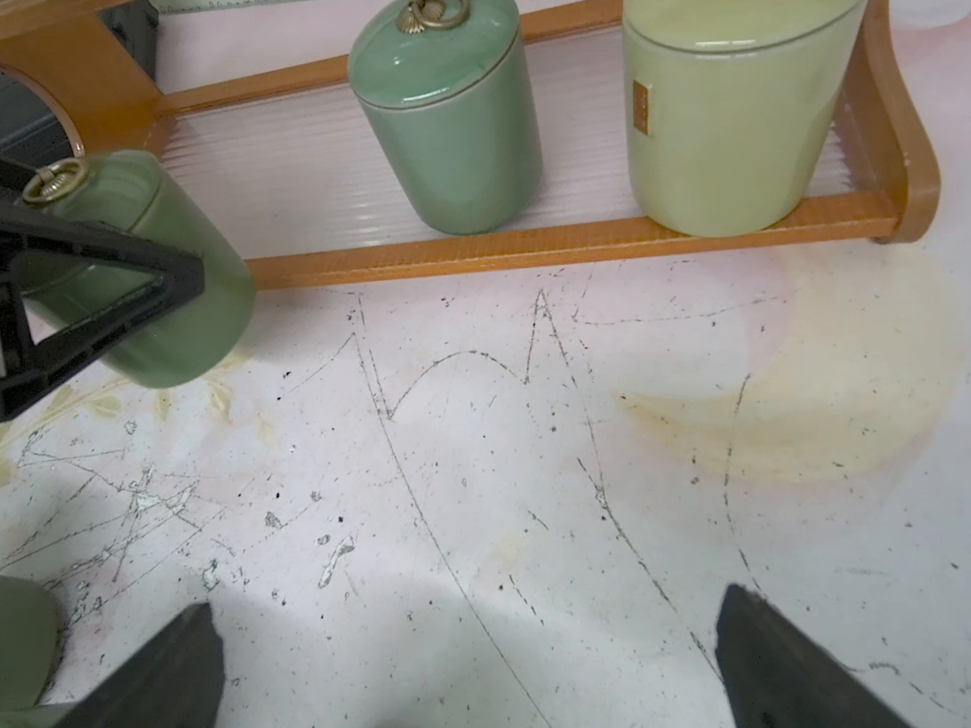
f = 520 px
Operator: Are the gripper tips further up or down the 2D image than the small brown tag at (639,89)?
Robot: Down
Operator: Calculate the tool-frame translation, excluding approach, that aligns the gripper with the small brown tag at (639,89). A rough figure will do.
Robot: Right by 7 centimeters, then up by 8 centimeters
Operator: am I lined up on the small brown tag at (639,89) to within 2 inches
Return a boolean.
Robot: False
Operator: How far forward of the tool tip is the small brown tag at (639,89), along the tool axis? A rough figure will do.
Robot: 16 centimeters
